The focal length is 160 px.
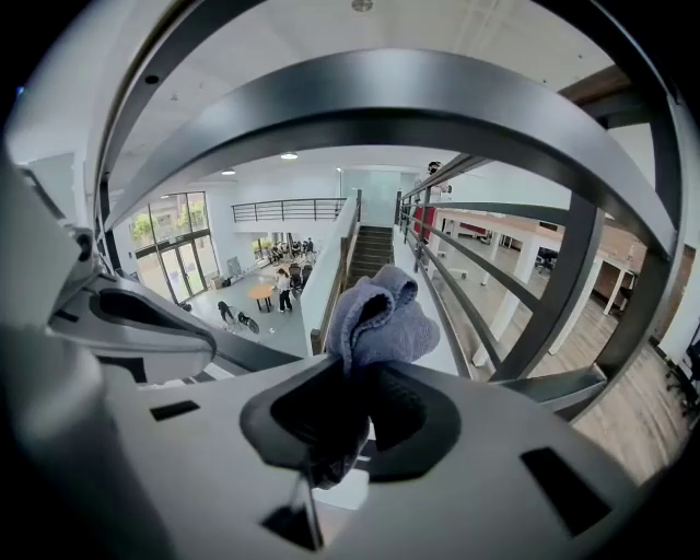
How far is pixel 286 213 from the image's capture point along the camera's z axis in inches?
253.02

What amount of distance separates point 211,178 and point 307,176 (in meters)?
4.58

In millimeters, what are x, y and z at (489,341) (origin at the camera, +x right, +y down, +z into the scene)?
(390, 193, 370)

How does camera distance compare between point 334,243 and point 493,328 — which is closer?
point 493,328

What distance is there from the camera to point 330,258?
11.689 ft

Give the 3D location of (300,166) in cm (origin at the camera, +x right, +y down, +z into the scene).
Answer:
(-206.2, -428.6, 576.0)

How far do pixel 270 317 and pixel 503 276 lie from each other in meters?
5.75

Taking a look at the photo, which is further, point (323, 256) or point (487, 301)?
point (323, 256)

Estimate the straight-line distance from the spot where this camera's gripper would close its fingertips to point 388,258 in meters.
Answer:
4.99

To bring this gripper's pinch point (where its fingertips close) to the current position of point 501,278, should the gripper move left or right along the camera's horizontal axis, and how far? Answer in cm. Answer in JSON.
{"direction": "right", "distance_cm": 42.0}

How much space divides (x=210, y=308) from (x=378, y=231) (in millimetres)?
6954

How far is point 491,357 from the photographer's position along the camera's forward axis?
341 millimetres

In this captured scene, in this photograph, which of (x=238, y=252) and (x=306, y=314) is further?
(x=238, y=252)

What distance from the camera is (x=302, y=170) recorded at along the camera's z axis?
18.934 ft

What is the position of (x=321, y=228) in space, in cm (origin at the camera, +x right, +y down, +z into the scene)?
(-121.3, -181.1, 628.9)

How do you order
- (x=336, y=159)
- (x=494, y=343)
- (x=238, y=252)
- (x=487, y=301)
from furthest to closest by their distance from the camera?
(x=238, y=252) > (x=336, y=159) > (x=487, y=301) > (x=494, y=343)

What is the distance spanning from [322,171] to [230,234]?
17.658ft

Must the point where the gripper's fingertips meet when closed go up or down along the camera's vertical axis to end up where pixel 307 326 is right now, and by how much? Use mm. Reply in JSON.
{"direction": "down", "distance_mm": 869}

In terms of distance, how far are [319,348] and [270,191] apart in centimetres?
663.0

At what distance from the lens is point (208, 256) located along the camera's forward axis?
6147 mm

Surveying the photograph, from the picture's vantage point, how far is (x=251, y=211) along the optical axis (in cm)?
667.6

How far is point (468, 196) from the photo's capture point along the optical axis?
461.5 cm

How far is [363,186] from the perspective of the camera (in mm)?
6790

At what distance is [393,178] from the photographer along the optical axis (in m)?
6.47

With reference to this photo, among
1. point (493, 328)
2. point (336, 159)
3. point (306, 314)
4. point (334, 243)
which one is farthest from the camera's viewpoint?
point (336, 159)

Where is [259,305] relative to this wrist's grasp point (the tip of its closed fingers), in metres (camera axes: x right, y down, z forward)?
(-3.162, 1.036, 5.091)

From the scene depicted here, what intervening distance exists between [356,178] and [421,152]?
3091mm
